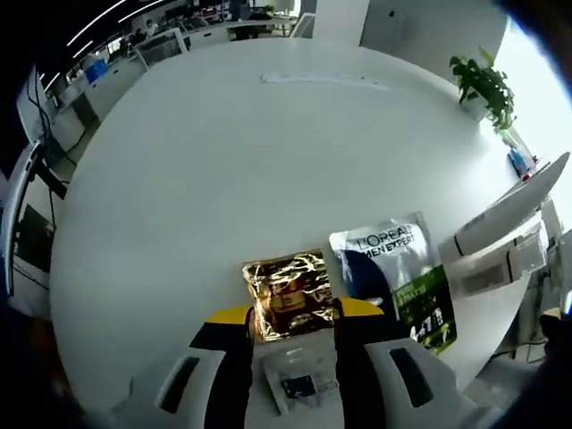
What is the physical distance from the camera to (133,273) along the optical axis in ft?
0.43

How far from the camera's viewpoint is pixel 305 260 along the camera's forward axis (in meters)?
0.15

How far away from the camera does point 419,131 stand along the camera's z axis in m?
0.26

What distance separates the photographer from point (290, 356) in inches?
4.46

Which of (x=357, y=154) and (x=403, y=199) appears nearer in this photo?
(x=403, y=199)

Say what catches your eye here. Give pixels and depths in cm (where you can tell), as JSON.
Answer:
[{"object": "crinkled gold foil sachet", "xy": [289, 294], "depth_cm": 13.6}, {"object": "small white packet", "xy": [299, 382]}, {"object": "white chair", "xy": [304, 26]}, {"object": "potted plant", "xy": [487, 85]}, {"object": "white table", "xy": [223, 161], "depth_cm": 19.5}]

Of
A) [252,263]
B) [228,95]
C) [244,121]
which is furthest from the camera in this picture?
[228,95]

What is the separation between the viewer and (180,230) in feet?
0.51

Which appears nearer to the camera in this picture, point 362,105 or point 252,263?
point 252,263

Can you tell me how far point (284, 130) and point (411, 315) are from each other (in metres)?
0.25

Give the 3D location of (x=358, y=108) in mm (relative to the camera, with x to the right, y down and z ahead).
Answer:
(115, -175, 266)

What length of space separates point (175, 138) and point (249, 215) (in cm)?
17.3

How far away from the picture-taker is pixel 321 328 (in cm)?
12.4

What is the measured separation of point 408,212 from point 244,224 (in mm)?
169

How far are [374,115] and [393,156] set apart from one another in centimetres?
9.7

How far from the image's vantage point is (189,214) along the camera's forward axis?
6.46 inches

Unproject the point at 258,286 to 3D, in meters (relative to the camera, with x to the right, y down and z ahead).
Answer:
(-0.024, 0.056, 0.138)

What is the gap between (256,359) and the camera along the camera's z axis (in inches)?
4.34
